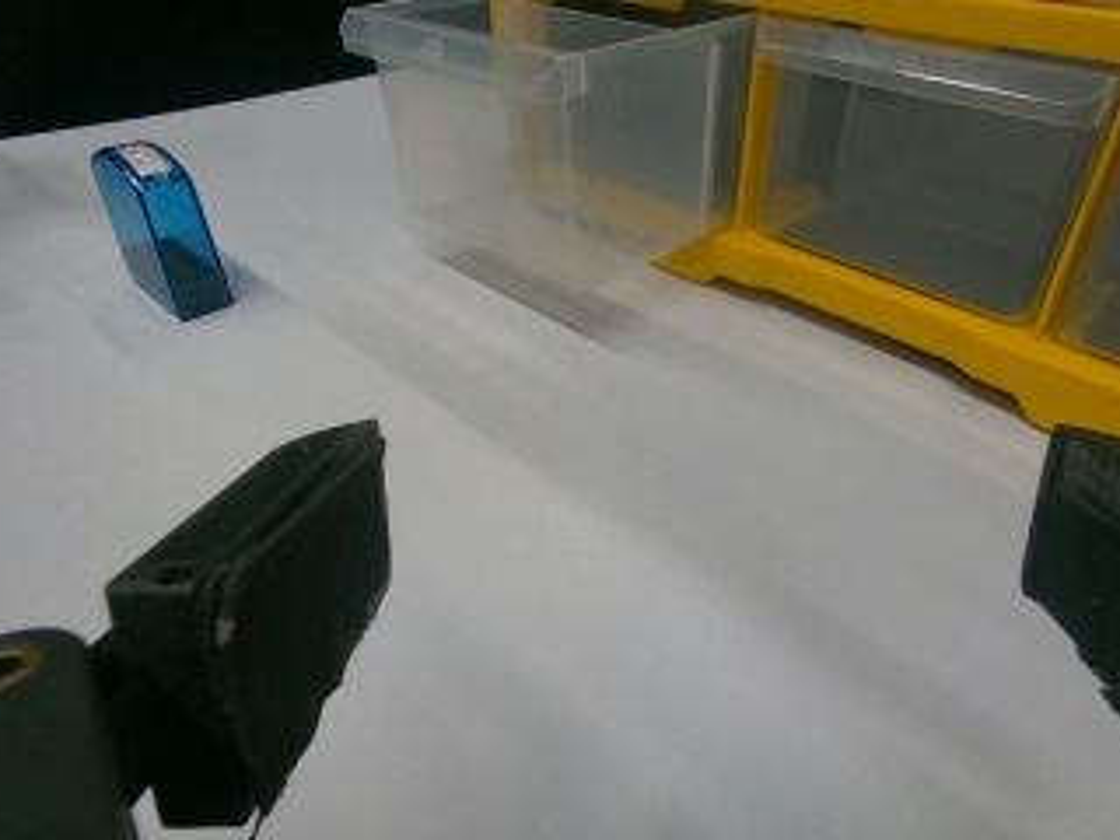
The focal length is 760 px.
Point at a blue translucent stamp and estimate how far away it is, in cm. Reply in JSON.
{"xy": [148, 190], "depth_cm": 26.9}
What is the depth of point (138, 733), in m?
0.07
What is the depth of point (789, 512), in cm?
21.6
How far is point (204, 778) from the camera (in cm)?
6.7
